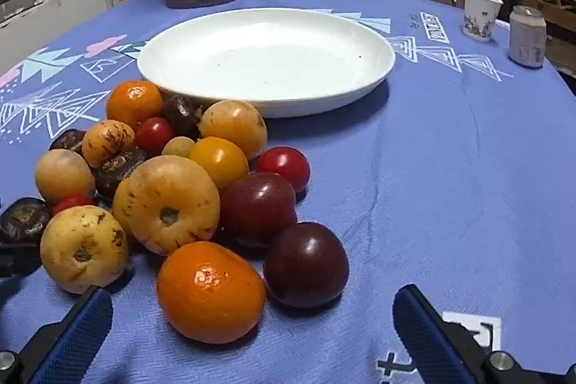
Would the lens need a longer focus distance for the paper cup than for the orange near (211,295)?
yes
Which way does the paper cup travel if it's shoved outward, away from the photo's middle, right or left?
right
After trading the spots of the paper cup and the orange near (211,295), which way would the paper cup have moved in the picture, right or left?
left
